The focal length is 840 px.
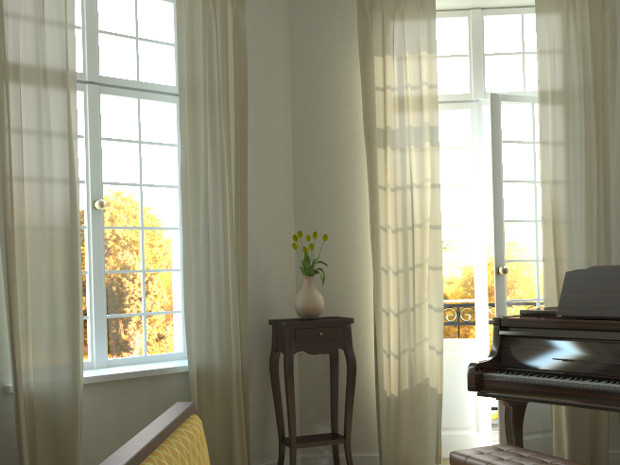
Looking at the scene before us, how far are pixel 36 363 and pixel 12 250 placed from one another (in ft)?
2.11

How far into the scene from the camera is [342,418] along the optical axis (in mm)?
6061

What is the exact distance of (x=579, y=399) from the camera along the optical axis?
4222mm

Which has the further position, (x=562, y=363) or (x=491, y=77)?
(x=491, y=77)

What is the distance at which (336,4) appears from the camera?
244 inches

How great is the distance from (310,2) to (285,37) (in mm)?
314

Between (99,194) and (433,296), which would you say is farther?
(433,296)

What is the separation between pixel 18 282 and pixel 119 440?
121cm

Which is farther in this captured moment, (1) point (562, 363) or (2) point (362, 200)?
(2) point (362, 200)

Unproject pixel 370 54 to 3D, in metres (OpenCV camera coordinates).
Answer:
(0.43, -1.26, 6.02)

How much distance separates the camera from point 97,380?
4963mm

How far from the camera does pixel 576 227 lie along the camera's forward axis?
587 centimetres

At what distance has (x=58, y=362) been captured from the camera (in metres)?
4.60

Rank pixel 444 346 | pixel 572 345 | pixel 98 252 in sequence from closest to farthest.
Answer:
1. pixel 572 345
2. pixel 98 252
3. pixel 444 346

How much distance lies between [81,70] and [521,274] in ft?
11.1

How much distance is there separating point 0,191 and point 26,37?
89 centimetres

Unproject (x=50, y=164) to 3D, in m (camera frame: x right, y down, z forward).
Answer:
(-1.44, -0.37, 4.67)

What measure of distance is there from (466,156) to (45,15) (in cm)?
321

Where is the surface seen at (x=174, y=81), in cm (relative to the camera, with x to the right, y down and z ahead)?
(-95, -105, 588)

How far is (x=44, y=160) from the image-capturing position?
470cm

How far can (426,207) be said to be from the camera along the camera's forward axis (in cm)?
600

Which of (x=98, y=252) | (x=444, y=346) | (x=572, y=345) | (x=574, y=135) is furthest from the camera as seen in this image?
(x=444, y=346)

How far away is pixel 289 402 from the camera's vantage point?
5.52 m
